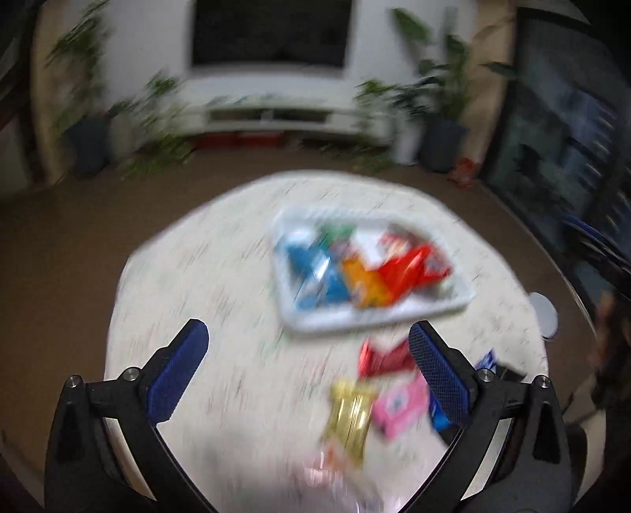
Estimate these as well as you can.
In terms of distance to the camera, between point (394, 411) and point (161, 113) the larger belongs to point (161, 113).
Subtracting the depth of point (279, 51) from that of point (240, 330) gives -3.5 ft.
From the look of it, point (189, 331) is 0.3 ft from the camera.
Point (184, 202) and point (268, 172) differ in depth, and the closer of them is point (184, 202).
